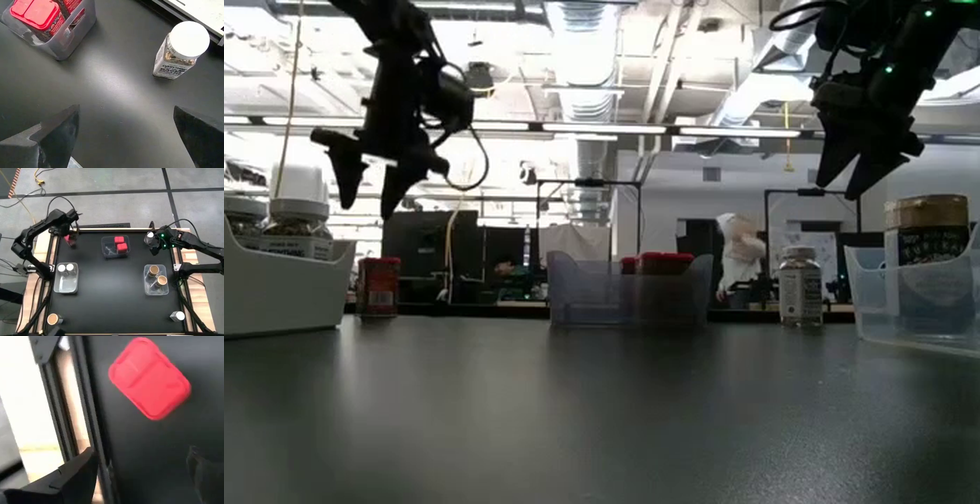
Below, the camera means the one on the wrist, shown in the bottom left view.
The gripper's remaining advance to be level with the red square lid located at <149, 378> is 2.1 inches.
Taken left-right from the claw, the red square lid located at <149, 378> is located 0.4 inches to the right.
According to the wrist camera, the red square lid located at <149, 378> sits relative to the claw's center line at 1.7 inches up.
